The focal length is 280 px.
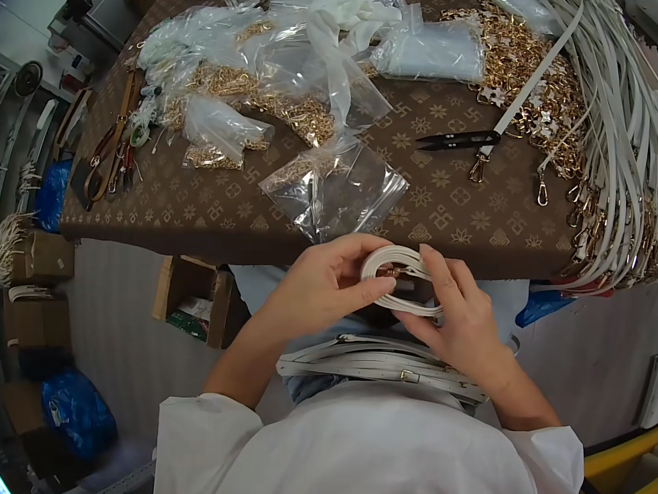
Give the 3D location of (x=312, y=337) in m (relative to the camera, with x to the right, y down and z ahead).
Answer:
(-0.031, 0.161, 0.483)

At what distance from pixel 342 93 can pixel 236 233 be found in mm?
223

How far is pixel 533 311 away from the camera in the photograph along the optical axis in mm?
843

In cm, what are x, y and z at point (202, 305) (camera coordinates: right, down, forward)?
(-53.4, 24.2, 107.9)

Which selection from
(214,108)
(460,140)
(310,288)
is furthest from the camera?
(214,108)

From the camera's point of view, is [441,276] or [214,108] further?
[214,108]

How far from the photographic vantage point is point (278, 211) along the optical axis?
0.334m

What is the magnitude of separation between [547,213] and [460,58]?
0.754 ft

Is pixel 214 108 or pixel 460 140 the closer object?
pixel 460 140

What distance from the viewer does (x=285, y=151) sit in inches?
13.64

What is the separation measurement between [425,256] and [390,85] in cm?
24.0

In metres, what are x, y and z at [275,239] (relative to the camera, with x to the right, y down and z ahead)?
(-0.065, -0.008, 0.336)

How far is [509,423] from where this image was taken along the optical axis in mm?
230

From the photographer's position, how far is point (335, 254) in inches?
9.25

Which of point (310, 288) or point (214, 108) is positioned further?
point (214, 108)

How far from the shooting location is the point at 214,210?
1.165 feet

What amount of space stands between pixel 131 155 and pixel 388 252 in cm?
50.2

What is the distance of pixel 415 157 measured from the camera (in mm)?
305

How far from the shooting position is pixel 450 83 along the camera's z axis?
1.000ft

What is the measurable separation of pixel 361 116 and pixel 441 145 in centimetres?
10.8

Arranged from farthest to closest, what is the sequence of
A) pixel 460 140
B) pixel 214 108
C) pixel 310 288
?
pixel 214 108 > pixel 460 140 > pixel 310 288

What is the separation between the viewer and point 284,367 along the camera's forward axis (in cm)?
48.6

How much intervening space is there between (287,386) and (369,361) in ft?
0.663
